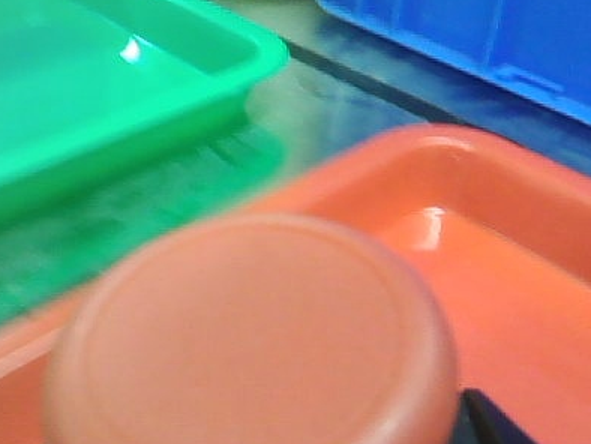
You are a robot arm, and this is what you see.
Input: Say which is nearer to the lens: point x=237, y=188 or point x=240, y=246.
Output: point x=240, y=246
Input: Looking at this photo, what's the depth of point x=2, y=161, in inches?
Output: 11.1
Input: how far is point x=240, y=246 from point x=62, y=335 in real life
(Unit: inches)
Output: 0.8
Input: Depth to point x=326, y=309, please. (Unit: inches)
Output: 3.1
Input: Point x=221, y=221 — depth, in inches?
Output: 3.5
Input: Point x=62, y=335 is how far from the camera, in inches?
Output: 3.2
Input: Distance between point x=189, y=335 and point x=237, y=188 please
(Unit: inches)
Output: 10.1
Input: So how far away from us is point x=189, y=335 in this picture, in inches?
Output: 2.9
